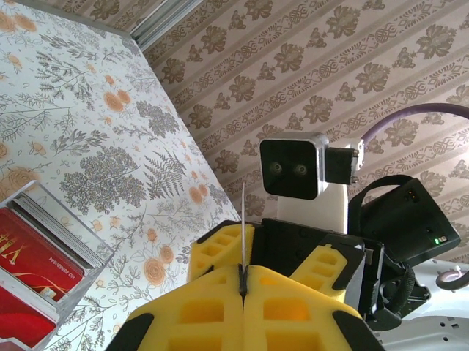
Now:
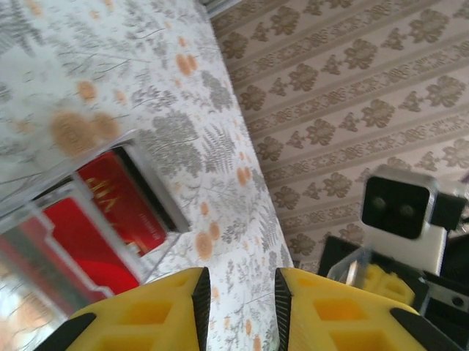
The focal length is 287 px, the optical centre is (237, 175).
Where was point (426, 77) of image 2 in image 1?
[353, 68]
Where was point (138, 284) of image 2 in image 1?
[55, 326]
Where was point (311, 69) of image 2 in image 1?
[248, 79]
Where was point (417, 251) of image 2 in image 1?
moved
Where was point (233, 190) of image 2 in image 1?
[186, 210]
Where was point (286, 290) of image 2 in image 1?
on the gripper
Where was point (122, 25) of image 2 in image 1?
[35, 78]
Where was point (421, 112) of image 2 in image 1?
[356, 100]
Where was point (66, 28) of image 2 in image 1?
out of view
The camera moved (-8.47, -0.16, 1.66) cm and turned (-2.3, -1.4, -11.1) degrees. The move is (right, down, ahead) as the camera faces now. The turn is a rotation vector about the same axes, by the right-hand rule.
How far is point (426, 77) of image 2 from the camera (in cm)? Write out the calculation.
In image 1: (353, 68)
Lens distortion: small
With the camera's turn undone = (353, 68) rotated by (2.3, 1.4, 11.1) degrees = (383, 79)
Shift in x = 383 − 426 = -43 px
Pixels from centre = 383 − 237 = 146 px
Depth = (focal length × move right − pixels from centre × move ahead) ÷ shift = (287 × (-8.47) − 146 × 1.66) ÷ (-43) = (-2430.89 − 242.36) ÷ (-43) = -2673.25 ÷ (-43) = 62.2 cm
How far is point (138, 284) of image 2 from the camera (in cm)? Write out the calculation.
In image 1: (55, 326)
Lens distortion: small
With the camera's turn undone = (55, 326) rotated by (2.3, 1.4, 11.1) degrees = (44, 274)
Shift in x = 44 − 138 = -94 px
Pixels from centre = 44 − 237 = -193 px
Depth = (focal length × move right − pixels from centre × move ahead) ÷ shift = (287 × (-8.47) − (-193) × 1.66) ÷ (-94) = (-2430.89 − (-320.38)) ÷ (-94) = -2110.51 ÷ (-94) = 22.5 cm
